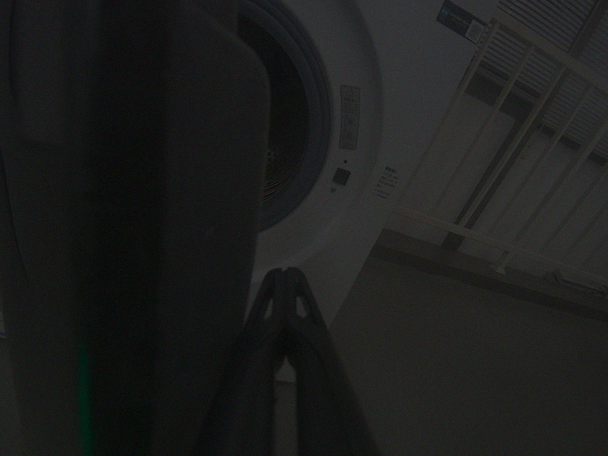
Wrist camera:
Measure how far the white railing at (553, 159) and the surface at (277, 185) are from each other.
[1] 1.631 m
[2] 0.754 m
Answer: 1
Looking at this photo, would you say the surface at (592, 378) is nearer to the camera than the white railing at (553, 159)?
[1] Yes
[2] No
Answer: 1
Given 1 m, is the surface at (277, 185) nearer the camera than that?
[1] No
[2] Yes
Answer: 2
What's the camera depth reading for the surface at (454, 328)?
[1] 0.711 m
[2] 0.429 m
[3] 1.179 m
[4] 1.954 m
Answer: 3
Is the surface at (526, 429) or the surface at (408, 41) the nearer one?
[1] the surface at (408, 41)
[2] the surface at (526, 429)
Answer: 1
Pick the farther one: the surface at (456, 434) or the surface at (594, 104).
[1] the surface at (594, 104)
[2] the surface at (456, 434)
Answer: 1
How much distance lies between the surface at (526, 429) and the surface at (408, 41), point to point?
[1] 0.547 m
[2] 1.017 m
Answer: 2
